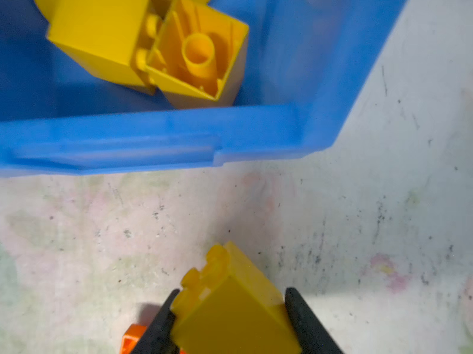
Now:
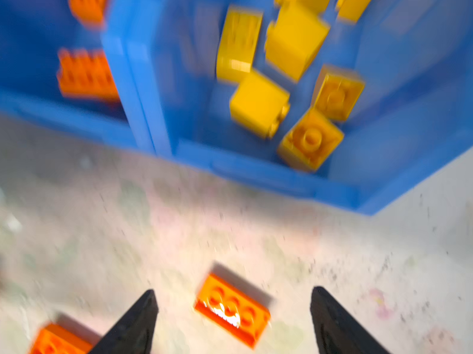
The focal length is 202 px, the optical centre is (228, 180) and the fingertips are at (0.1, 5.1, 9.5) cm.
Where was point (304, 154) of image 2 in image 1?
[191, 82]
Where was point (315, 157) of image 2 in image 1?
[215, 81]
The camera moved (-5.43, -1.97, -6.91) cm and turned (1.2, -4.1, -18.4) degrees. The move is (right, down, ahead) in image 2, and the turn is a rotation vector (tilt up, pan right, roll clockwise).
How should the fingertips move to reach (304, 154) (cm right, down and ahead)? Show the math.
Match in image 1: (191, 82)
Lens distortion: small
Corrected for the turn = (191, 82) rotated by (-1.2, 4.1, 18.4) degrees = (237, 83)
Shift in y = 83 − 154 = -71 px
Pixels from centre = 83 − 180 = -97 px
Depth = (focal length × move down − pixels from centre × move ahead) ÷ shift = (202 × (-1.97) − (-97) × (-6.91)) ÷ (-71) = (-397.94 − 670.27) ÷ (-71) = -1068.21 ÷ (-71) = 15.0 cm
Right of the camera = (x − centre x) × depth ÷ focal length = (304 − 228) × 15.0 ÷ 202 = 5.6 cm
Down from the camera = (y − centre y) × depth ÷ focal length = (154 − 180) × 15.0 ÷ 202 = -1.9 cm
From the fingertips = (right, down, depth) − fingertips = (5.6, -1.9, 15.0) − (0.1, 5.1, 9.5) = (5.5, -7.0, 5.5) cm
Would the fingertips close on that exact spot? no
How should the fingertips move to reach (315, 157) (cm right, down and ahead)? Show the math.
Match in image 1: (215, 81)
Lens distortion: small
Corrected for the turn = (215, 81) rotated by (-1.2, 4.1, 18.4) degrees = (260, 89)
Shift in y = 89 − 157 = -68 px
Pixels from centre = 89 − 180 = -91 px
Depth = (focal length × move down − pixels from centre × move ahead) ÷ shift = (202 × (-1.97) − (-91) × (-6.91)) ÷ (-68) = (-397.94 − 628.81) ÷ (-68) = -1026.75 ÷ (-68) = 15.1 cm
Right of the camera = (x − centre x) × depth ÷ focal length = (315 − 228) × 15.1 ÷ 202 = 6.5 cm
Down from the camera = (y − centre y) × depth ÷ focal length = (157 − 180) × 15.1 ÷ 202 = -1.7 cm
From the fingertips = (right, down, depth) − fingertips = (6.5, -1.7, 15.1) − (0.1, 5.1, 9.5) = (6.4, -6.8, 5.6) cm
Would the fingertips close on that exact spot? no
